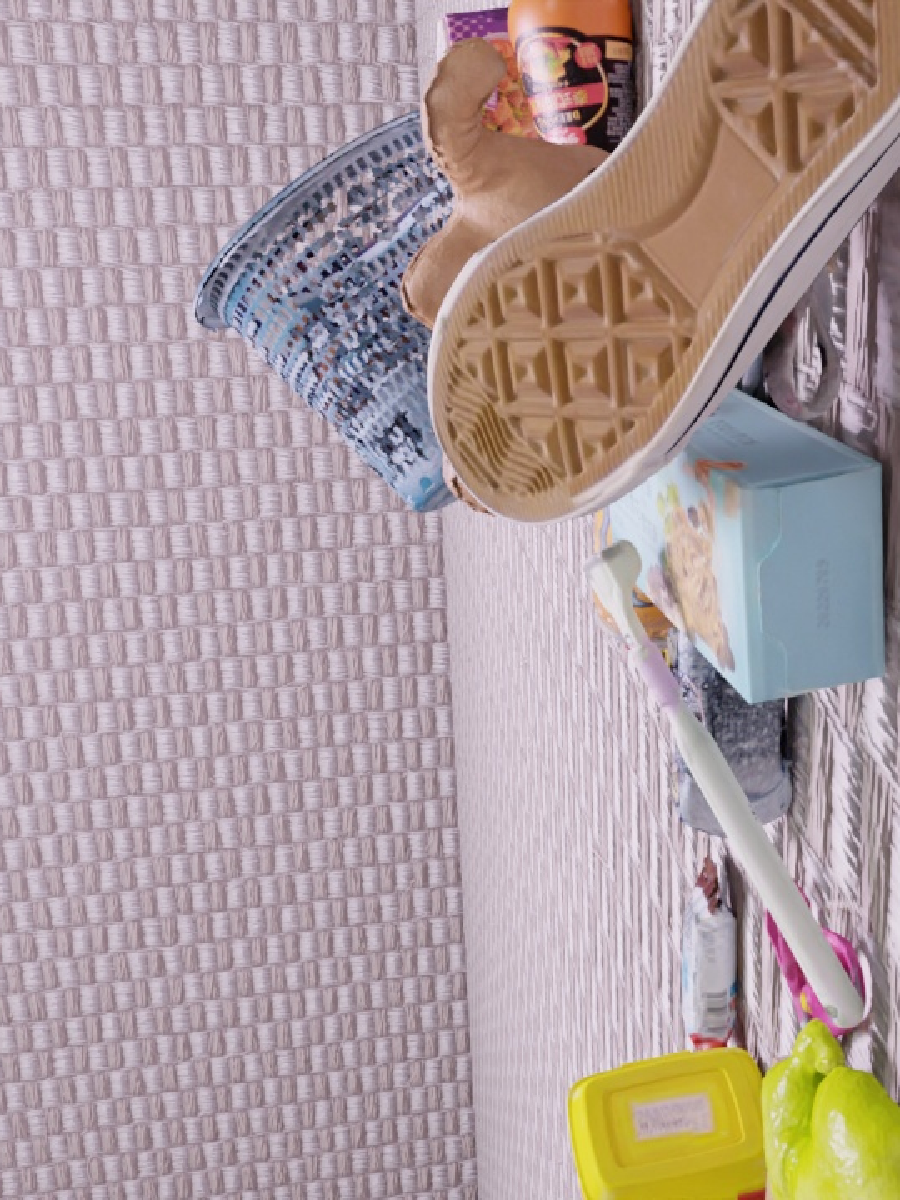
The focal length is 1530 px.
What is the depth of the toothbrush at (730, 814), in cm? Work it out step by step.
Edges: (604, 546), (851, 1030)
Physical span parallel to the image plane ≈ 19.3 cm
Apparent span = √((851 - 604)² + (1030 - 546)²) = 543 px
Depth = focal length × physical span / apparent span = 1530 × 19.3 / 543 = 54.4 cm
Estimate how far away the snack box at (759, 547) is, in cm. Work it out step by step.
Edges: (679, 451), (884, 670)
Physical span parallel to the image plane ≈ 10.9 cm
Apparent span = √((884 - 679)² + (670 - 451)²) = 300 px
Depth = focal length × physical span / apparent span = 1530 × 10.9 / 300 = 55.6 cm
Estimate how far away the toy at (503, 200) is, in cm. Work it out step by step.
Edges: (430, 327), (606, 150)
Physical span parallel to the image plane ≈ 11.7 cm
Apparent span = √((606 - 430)² + (327 - 150)²) = 250 px
Depth = focal length × physical span / apparent span = 1530 × 11.7 / 250 = 71.6 cm
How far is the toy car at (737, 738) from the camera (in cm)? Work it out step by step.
Edges: (688, 639), (689, 827)
Physical span parallel to the image plane ≈ 7.5 cm
Apparent span = √((689 - 688)² + (827 - 639)²) = 188 px
Depth = focal length × physical span / apparent span = 1530 × 7.5 / 188 = 61.0 cm
